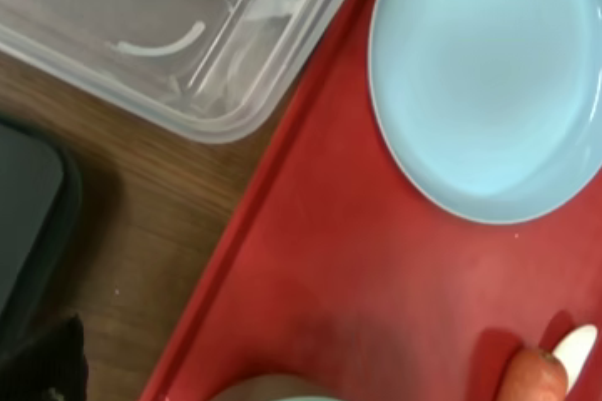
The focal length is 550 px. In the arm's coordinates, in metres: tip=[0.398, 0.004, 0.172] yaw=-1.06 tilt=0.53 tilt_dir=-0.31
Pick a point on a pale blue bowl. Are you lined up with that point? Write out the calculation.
Pale blue bowl: pixel (505, 25)
Spot straight below the gripper: (200, 185)
Error right in the image ≈ 0.175 m
Error up in the image ≈ 0.084 m
Image right, in the arm's axes = (cos(yaw), sin(yaw)) = (cos(-1.06), sin(-1.06)) = (0.489, -0.872)
Image up, in the arm's axes = (-sin(yaw), cos(yaw)) = (0.872, 0.489)
Move = error right * image right + error up * image up = 0.175 * (0.489, -0.872) + 0.084 * (0.872, 0.489) = (0.159, -0.112) m
Goal = tip + move = (0.398, 0.004) + (0.159, -0.112) = (0.557, -0.108) m
Length of the move = sqrt(0.159^2 + (-0.112)^2) = 0.194 m
Lined up (within 0.02 m)? 0.194 >= 0.02, so no
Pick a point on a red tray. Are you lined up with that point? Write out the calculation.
Red tray: pixel (368, 294)
Spot straight below the gripper: (200, 185)
Error right in the image ≈ 0.090 m
Error up in the image ≈ -0.068 m
Image right, in the arm's axes = (cos(yaw), sin(yaw)) = (cos(-1.06), sin(-1.06)) = (0.489, -0.872)
Image up, in the arm's axes = (-sin(yaw), cos(yaw)) = (0.872, 0.489)
Move = error right * image right + error up * image up = 0.090 * (0.489, -0.872) + (-0.068) * (0.872, 0.489) = (-0.015, -0.112) m
Goal = tip + move = (0.398, 0.004) + (-0.015, -0.112) = (0.383, -0.108) m
Length of the move = sqrt((-0.015)^2 + (-0.112)^2) = 0.113 m
Lined up (within 0.02 m)? 0.113 >= 0.02, so no
